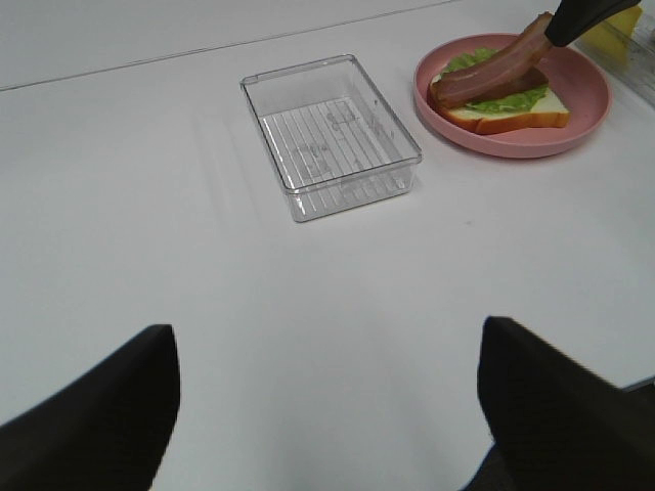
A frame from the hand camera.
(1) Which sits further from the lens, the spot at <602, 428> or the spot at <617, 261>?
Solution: The spot at <617, 261>.
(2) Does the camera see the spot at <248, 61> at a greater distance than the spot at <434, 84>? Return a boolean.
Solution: True
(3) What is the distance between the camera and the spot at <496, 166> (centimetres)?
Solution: 51.8 cm.
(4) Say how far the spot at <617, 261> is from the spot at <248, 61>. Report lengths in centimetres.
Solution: 48.5 cm.
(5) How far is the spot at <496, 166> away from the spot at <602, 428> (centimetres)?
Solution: 47.3 cm.
